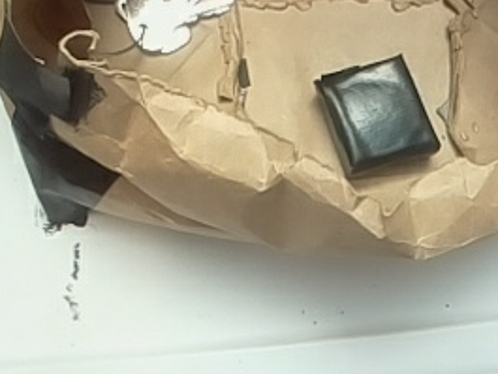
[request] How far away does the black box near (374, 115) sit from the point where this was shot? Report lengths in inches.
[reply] ~10.9 inches
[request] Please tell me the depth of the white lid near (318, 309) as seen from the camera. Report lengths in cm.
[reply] ~28.9 centimetres
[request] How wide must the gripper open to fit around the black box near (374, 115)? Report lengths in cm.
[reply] ~4.2 centimetres
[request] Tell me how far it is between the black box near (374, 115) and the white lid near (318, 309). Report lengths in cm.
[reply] ~9.2 centimetres
